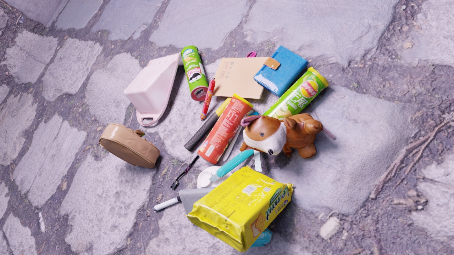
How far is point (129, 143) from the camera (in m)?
1.060
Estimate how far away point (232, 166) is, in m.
0.916
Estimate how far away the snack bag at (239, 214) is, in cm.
77.9
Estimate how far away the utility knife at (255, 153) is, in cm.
91.5
